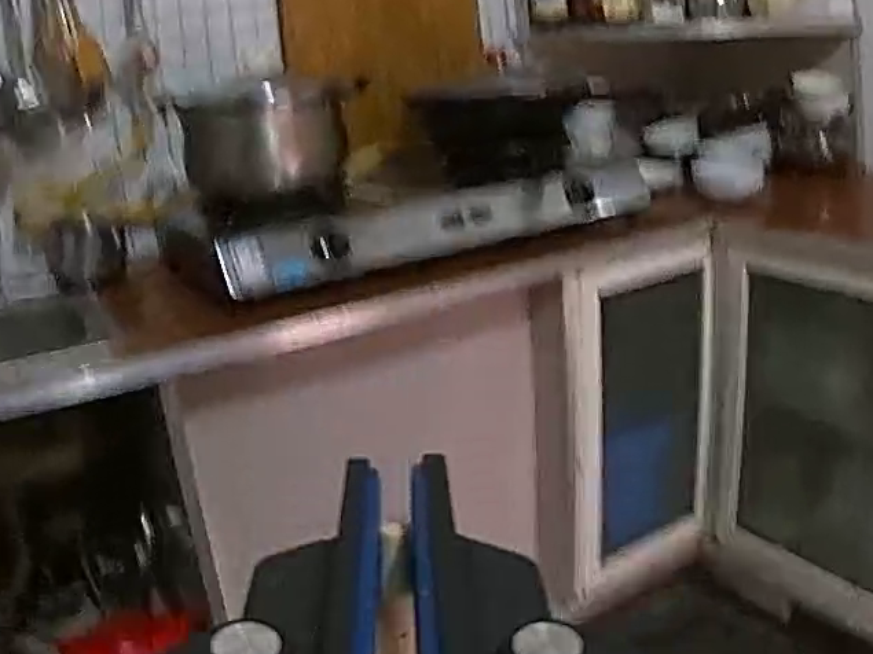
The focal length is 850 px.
[request] If the pot at [260, 135] were knocked straight sideways toward the farther of the photo's left and right edges, which edge would it head for, right or left?
A: right B: left
[reply] A: right
[request] Would tapping the pot at [260, 135] from the left move it closer to the middle of the image?
A: no B: yes
[reply] B: yes
